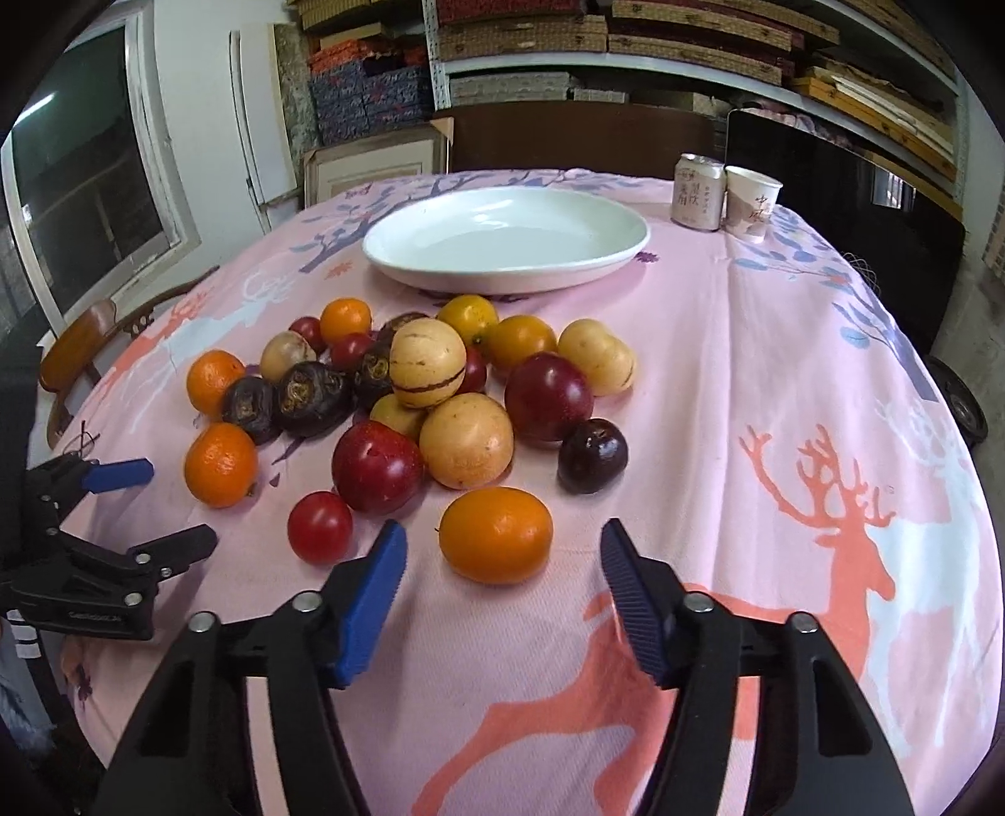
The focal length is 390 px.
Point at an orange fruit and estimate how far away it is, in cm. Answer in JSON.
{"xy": [494, 531], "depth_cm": 12.6}
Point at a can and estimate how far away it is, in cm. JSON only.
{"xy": [699, 177], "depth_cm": 33.1}
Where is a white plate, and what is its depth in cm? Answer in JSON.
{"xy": [490, 239], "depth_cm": 34.9}
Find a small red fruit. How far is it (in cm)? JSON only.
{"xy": [319, 525], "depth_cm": 13.5}
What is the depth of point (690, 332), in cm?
23.6
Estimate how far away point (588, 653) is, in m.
0.116
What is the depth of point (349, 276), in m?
0.331
